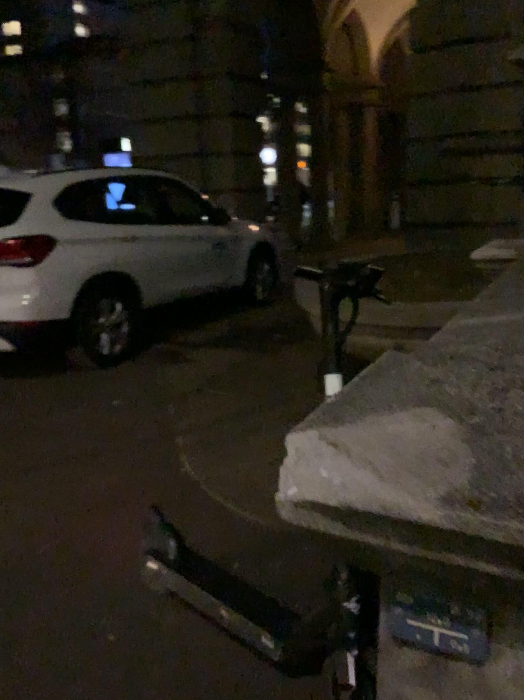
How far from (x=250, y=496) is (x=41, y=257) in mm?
2579

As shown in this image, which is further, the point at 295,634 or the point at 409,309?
the point at 409,309

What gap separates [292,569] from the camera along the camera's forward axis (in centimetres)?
236

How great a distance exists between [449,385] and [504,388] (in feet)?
0.24

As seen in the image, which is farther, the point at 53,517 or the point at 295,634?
the point at 53,517

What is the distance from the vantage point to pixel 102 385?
4582 millimetres

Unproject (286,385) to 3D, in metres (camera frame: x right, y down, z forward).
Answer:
(0.16, 0.24, 4.39)

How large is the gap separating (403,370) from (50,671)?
1.52 meters

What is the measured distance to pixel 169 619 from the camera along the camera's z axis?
2.12 meters

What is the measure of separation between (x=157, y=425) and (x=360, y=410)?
307 centimetres

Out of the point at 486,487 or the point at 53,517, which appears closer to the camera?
the point at 486,487

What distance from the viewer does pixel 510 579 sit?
2.05ft

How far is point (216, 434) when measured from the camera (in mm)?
3636

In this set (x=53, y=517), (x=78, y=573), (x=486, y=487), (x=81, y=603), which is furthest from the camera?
(x=53, y=517)

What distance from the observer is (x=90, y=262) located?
16.3 feet

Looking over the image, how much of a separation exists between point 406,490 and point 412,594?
13 centimetres

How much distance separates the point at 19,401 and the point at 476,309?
138 inches

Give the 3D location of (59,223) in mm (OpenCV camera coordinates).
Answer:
(-1496, -938, 4848)

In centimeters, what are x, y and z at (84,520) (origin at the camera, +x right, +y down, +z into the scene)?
(-74, 71, 275)

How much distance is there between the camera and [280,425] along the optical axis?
12.1 ft

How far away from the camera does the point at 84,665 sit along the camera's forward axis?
194cm

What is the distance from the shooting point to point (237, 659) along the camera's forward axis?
195cm

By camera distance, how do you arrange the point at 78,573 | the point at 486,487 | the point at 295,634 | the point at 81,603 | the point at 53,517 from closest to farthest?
1. the point at 486,487
2. the point at 295,634
3. the point at 81,603
4. the point at 78,573
5. the point at 53,517
